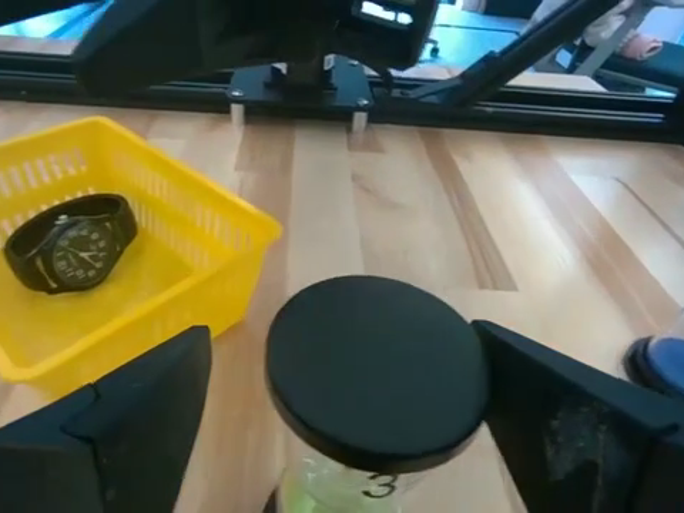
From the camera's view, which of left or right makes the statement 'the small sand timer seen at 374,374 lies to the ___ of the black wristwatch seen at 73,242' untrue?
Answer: left
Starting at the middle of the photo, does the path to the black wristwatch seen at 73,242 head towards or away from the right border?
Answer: away from
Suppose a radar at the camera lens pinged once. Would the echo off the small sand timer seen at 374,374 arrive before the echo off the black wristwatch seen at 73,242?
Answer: yes
